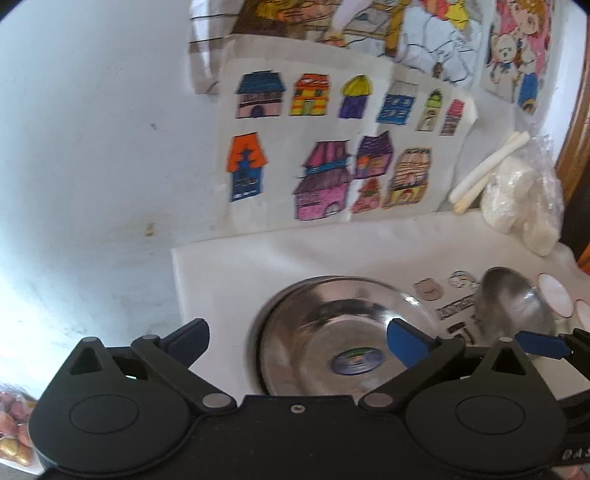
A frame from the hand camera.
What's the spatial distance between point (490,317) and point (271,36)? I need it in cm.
34.1 cm.

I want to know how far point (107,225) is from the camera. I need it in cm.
26.0 cm.

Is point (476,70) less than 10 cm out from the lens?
No.

